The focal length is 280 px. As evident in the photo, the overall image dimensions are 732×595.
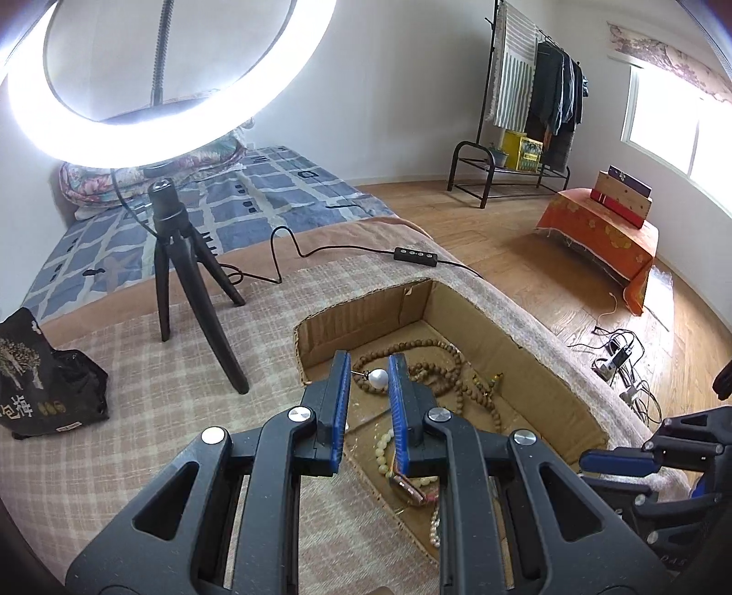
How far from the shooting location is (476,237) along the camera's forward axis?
1290 mm

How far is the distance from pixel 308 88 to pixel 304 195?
38.06 inches

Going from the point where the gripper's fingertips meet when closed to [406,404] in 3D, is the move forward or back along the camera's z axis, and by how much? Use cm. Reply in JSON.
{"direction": "back", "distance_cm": 4.6}

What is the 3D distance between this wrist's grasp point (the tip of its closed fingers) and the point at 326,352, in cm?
14.9

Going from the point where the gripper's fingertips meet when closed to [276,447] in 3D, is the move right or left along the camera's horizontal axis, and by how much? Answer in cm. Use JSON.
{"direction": "left", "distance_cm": 2.4}

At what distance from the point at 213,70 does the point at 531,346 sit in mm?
429

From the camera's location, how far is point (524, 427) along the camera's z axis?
21.7 cm

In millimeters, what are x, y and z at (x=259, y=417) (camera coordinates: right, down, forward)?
(-97, 116, 224)

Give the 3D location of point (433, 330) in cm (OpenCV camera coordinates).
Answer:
(7.7, 4.8, 31.6)

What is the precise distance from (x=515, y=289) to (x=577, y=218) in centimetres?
69.3

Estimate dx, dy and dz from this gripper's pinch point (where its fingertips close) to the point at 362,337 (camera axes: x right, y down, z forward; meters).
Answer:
(-0.004, 0.016, 0.158)

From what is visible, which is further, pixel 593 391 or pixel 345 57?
pixel 345 57

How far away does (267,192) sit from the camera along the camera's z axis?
698 mm

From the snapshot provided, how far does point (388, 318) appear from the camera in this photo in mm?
297

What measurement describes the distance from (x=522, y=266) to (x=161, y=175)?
50.34 inches

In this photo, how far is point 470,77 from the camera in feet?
5.112

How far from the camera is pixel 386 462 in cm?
19.6

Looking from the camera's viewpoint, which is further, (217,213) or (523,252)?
(523,252)

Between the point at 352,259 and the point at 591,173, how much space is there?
2.844 m

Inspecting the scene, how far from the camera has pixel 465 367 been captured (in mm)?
278

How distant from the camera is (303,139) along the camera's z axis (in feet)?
4.511

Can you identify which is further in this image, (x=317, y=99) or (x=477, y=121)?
(x=477, y=121)

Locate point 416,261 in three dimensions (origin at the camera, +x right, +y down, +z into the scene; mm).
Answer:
(78, -43, 438)

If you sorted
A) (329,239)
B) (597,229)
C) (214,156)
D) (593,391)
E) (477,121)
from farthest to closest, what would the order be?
(477,121), (597,229), (214,156), (329,239), (593,391)

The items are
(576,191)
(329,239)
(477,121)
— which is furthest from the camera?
(477,121)

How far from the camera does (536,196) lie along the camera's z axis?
2125mm

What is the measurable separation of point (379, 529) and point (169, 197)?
30.3 cm
